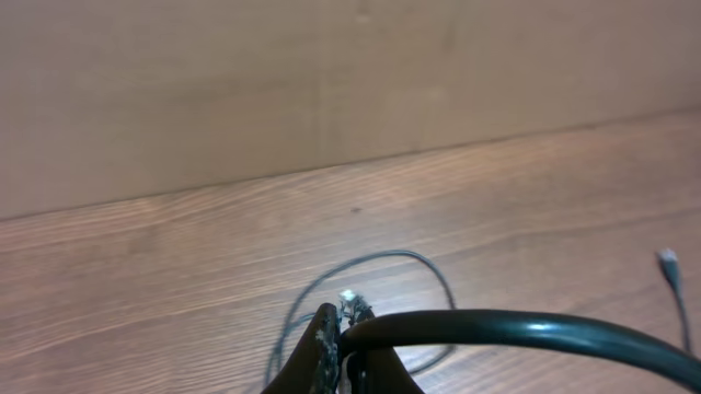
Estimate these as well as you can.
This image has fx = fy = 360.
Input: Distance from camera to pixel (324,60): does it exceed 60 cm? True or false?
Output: false
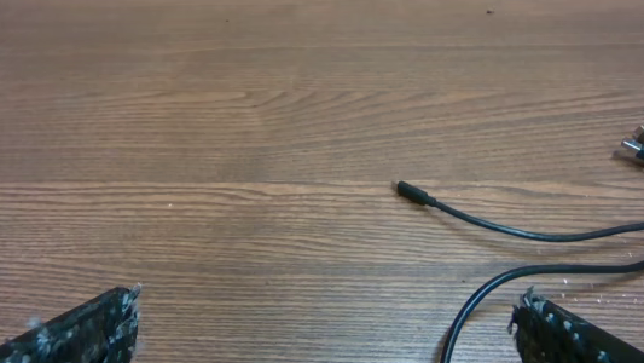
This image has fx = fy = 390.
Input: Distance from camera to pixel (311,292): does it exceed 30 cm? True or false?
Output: false
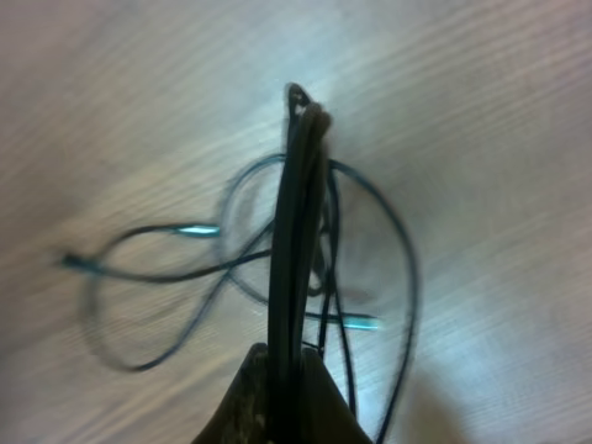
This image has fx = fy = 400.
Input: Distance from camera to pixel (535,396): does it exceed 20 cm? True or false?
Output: true
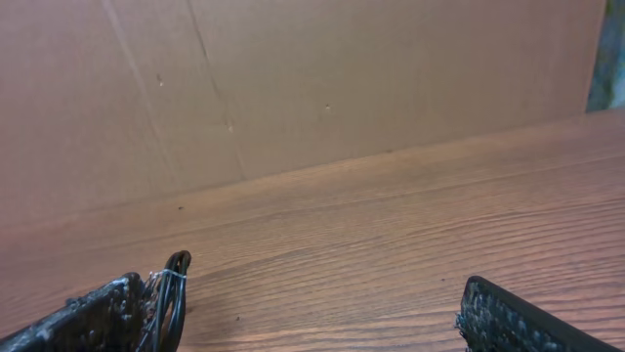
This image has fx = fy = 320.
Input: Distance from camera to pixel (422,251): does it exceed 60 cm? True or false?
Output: false
